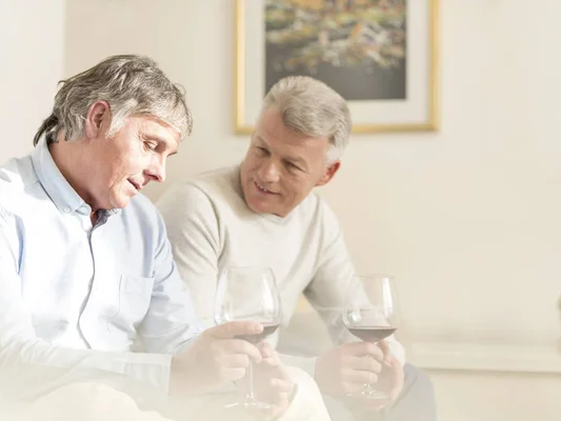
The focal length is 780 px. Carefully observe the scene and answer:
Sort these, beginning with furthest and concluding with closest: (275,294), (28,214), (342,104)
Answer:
1. (342,104)
2. (28,214)
3. (275,294)

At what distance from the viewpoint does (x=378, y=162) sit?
104 inches

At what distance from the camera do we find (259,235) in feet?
6.99

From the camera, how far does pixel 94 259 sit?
148 centimetres

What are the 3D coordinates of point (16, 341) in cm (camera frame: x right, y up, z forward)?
(-40, -20, 118)

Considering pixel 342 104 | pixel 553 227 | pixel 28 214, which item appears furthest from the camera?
pixel 553 227

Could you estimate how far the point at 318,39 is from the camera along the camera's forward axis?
2.72m

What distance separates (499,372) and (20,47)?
1.73m

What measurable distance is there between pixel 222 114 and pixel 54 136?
4.28ft

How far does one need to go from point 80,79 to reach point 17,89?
1076 millimetres

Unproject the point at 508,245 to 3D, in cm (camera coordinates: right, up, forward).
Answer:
(76, -12, 260)

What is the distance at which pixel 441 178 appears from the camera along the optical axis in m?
2.63

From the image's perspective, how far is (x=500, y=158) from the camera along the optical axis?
2.61 meters

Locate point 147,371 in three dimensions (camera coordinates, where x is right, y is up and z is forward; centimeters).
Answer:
(-20, -24, 120)

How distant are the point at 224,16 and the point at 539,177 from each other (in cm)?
122

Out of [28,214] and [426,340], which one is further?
[426,340]

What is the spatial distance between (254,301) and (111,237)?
51 cm

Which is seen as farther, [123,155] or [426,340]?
[426,340]

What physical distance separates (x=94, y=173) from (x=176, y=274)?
346 mm

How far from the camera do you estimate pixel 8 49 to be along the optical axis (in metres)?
2.40

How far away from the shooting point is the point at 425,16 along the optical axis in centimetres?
264

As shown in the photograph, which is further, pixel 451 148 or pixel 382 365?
pixel 451 148

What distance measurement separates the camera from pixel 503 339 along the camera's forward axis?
259 cm
